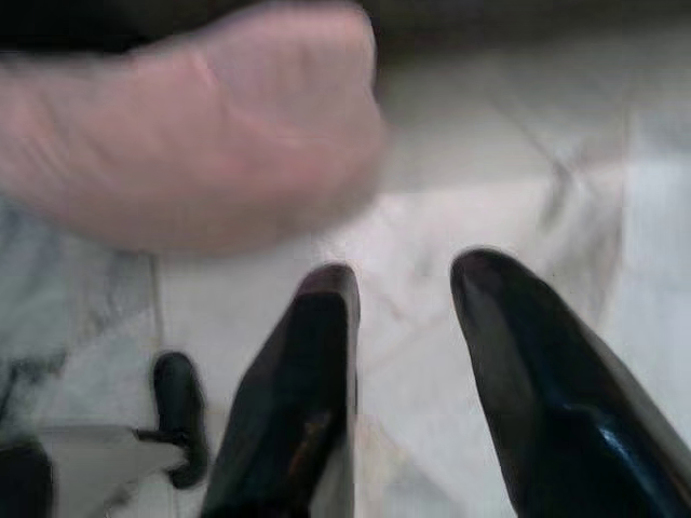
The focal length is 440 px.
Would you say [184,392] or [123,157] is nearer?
[123,157]

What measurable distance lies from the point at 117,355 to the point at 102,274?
0.128m

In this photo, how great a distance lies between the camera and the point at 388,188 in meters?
0.674

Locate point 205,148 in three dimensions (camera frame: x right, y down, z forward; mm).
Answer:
(-127, -92, 391)

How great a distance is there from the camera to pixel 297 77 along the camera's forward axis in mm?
353

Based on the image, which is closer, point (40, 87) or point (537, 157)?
point (40, 87)

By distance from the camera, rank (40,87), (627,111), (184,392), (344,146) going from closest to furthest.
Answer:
(40,87) → (344,146) → (184,392) → (627,111)

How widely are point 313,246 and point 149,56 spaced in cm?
35.8

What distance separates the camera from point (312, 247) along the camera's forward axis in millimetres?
662

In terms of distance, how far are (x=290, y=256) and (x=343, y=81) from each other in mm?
331

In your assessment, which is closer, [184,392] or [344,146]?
[344,146]

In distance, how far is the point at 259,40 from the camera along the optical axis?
334mm

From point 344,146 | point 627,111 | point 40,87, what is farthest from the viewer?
point 627,111

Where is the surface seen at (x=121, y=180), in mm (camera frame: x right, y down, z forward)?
(-208, -65, 400)

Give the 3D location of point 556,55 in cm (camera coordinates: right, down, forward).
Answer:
(37.6, -35.0, 78.0)

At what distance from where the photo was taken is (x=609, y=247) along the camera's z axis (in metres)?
0.657

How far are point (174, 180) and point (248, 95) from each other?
11.5 cm

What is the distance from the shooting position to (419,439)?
633mm

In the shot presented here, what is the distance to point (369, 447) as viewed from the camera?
63.4 cm

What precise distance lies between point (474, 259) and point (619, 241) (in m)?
0.688

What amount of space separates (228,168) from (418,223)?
335 millimetres

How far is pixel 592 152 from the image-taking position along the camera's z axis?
2.247ft

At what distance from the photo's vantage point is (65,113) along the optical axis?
14.27 inches
